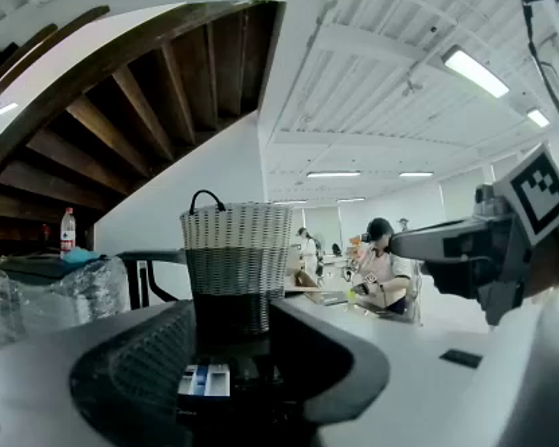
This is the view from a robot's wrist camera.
Input: How far off is the wicker basket located at [237, 250] from whoever took this picture?
Output: 0.61 metres
Input: Estimate depth: pixel [218, 110].
Output: 1.82 metres
Input: Less than 2 metres between the lens and pixel [137, 275]? True or false?
Output: true
Input: Depth to pixel [321, 113], please.
Output: 2.51 metres
